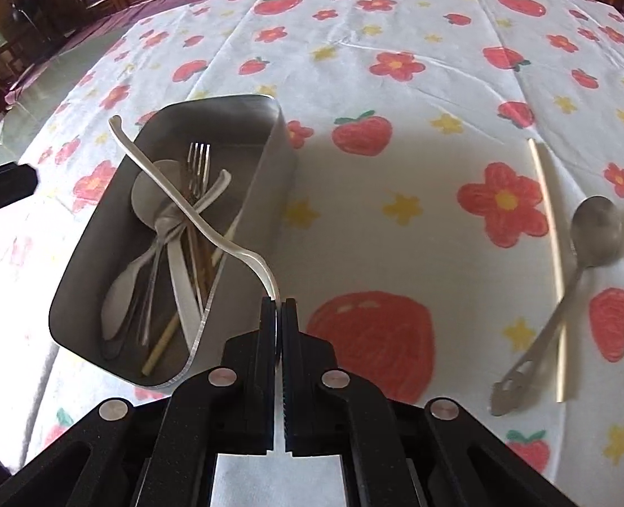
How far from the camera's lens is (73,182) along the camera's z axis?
0.328 m

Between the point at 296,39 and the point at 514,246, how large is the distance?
344 millimetres

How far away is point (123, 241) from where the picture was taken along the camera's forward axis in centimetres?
24.2

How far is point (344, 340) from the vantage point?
19.7cm

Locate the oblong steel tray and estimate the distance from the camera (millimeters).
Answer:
(280, 159), 227 millimeters

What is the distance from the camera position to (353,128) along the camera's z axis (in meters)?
0.275

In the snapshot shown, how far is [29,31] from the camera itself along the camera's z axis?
1.008 m

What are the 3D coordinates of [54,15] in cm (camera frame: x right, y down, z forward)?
(-136.7, -126.9, 114.8)

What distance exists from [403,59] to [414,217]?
0.639 feet

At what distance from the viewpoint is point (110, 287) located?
0.222 metres

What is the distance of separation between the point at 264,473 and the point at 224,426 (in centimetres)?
12.9

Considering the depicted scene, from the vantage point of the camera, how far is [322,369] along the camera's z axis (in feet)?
0.293

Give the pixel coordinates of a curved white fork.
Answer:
[186, 208]

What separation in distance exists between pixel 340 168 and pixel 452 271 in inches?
4.45

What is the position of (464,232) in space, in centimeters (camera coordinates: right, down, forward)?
(10.0, -1.2, 21.2)

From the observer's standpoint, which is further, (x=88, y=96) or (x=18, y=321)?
(x=88, y=96)

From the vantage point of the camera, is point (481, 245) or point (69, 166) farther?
point (69, 166)

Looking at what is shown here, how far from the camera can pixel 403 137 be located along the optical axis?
26.0cm

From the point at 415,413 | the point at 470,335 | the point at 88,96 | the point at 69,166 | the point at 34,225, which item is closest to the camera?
the point at 415,413
